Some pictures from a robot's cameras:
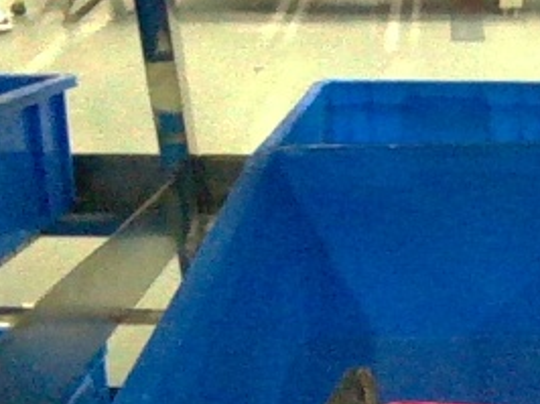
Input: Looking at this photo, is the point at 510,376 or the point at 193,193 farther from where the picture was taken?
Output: the point at 193,193
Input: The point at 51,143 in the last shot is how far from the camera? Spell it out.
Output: one hundred centimetres
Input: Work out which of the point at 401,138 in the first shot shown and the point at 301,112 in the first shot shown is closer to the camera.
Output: the point at 301,112 in the first shot shown
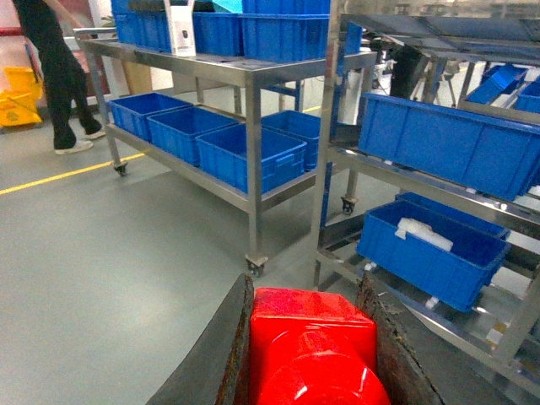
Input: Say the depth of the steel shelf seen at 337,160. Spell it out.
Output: one hundred six centimetres
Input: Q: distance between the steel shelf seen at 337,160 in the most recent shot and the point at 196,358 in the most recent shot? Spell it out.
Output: one hundred four centimetres
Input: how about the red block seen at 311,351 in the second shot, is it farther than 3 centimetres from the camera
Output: yes
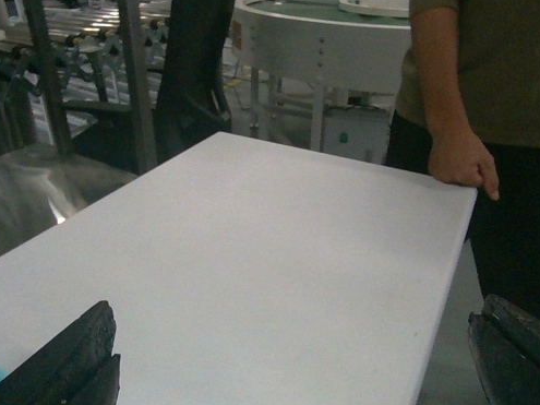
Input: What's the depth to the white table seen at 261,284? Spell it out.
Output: fifty-two centimetres
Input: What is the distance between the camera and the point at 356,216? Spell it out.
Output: sixty-four centimetres
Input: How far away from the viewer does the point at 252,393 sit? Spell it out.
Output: thirty-nine centimetres
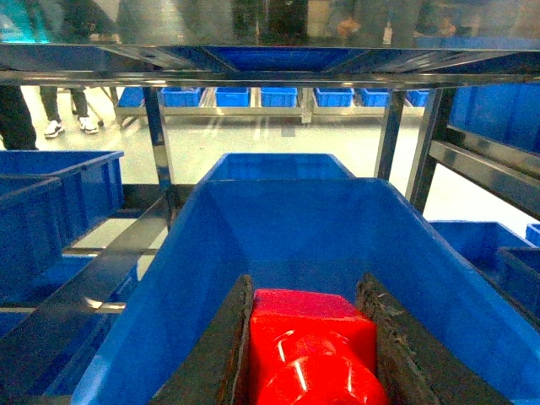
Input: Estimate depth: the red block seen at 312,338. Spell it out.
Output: eight centimetres
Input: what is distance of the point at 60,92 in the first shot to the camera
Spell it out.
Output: one hundred two centimetres
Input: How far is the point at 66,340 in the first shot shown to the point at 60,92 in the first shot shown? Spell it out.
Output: thirty-eight centimetres
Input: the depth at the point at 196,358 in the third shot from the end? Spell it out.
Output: six centimetres
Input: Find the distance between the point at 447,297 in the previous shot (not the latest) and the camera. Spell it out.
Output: fifty-two centimetres
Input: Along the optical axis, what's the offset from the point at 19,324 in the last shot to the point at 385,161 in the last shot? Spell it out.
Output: fifty-nine centimetres
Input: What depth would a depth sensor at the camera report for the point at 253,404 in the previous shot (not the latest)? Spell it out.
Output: thirty-eight centimetres
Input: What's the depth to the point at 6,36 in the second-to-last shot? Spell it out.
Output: one hundred fifty-seven centimetres
